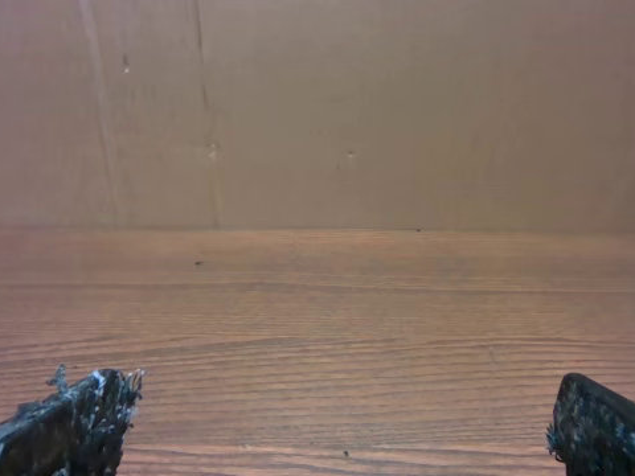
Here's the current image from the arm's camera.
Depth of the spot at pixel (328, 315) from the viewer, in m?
0.439 m.
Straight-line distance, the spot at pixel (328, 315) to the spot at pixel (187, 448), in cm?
18.2 cm.
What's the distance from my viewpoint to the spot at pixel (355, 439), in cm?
30.2 cm.
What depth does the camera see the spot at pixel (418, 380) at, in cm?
34.9 cm.
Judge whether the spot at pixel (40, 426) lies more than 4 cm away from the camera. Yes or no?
Yes.
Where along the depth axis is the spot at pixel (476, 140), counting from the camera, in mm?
573 mm.
